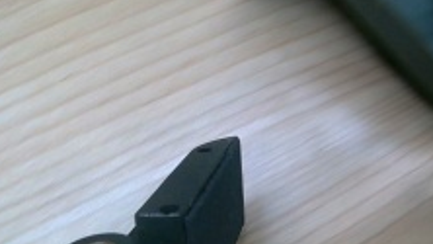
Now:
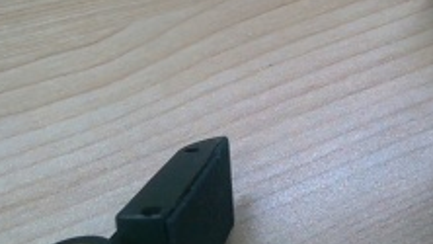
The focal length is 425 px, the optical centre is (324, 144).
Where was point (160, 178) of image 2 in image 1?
on the gripper
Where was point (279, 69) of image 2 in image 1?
[77, 80]
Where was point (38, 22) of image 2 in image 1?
out of view
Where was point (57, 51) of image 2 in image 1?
out of view
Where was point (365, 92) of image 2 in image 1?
[165, 99]
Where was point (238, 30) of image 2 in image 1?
[36, 40]
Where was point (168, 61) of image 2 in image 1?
out of view
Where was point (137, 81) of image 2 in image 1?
out of view
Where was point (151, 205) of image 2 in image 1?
on the gripper
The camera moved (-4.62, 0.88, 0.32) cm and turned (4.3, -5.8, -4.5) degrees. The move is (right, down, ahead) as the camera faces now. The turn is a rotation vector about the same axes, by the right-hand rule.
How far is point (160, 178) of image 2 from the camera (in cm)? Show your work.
Match in image 1: it moves with the camera, so can't triangulate
Estimated depth ≈ 7.4 cm
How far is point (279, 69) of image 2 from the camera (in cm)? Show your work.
Match in image 1: (77, 80)
Lens distortion: small
Without the rotation = (77, 80) rotated by (-4.3, 5.8, 4.5) degrees = (138, 98)
Disparity in x = 138 − 279 = -141 px
Pixels from centre = 138 − 324 = -186 px
Depth = (focal length × move right − pixels from centre × move ahead) ÷ disparity = (425 × (-4.62) − (-186) × 0.32) ÷ (-141) = (-1963.5 − (-59.52)) ÷ (-141) = -1903.98 ÷ (-141) = 13.5 cm
